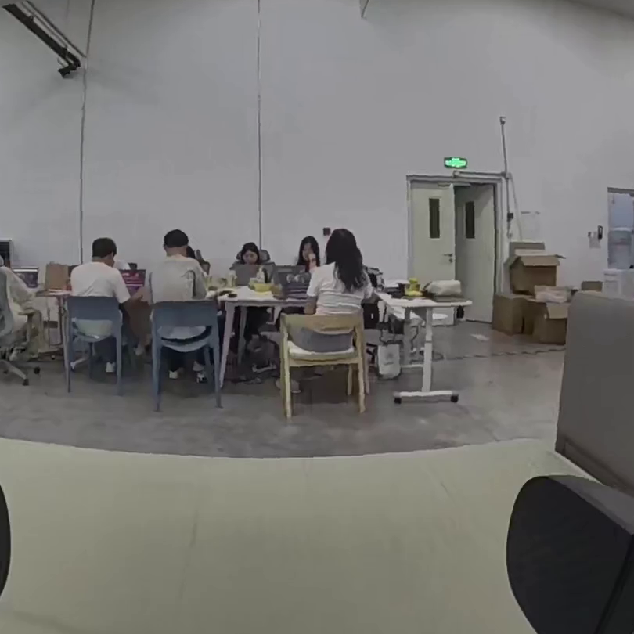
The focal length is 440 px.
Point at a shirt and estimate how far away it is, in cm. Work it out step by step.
Position in the image: (333, 300)
Opposite edges: (307, 288), (370, 288)
Span in the image = 370 - 307 = 63 px
Physical span ≈ 42.0 cm
Depth = focal length × physical span / span in the image = 440 × 42.0 / 63 = 293.3 cm
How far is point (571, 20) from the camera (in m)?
5.824
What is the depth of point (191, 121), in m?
6.001
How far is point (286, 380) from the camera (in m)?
3.002
